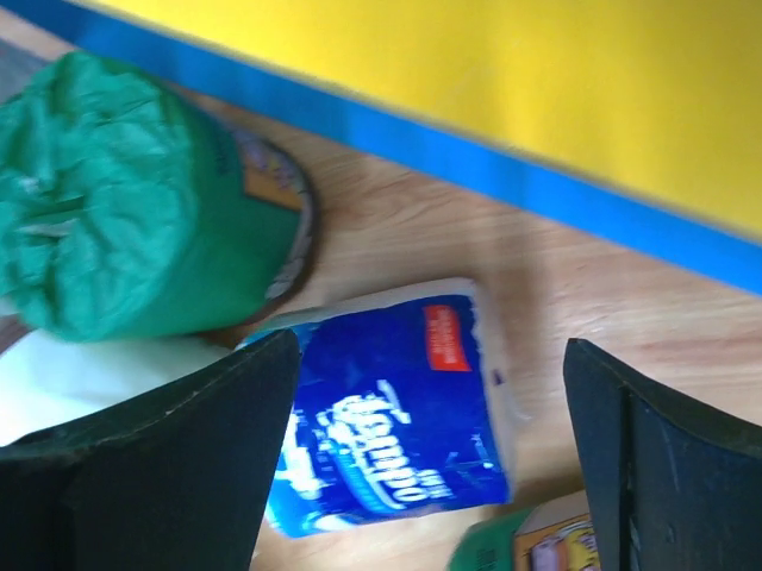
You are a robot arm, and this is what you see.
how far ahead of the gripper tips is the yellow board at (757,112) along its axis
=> Estimated 5.5 centimeters.
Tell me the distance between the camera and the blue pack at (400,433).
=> The blue pack at (400,433) sits about 20.4 centimeters away.
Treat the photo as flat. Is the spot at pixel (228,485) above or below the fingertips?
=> In the photo, the spot at pixel (228,485) is below the fingertips.
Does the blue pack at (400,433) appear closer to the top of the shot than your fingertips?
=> No.
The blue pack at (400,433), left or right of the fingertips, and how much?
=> Approximately 1.4 centimeters left.
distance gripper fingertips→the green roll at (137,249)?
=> Estimated at 12.9 centimeters.
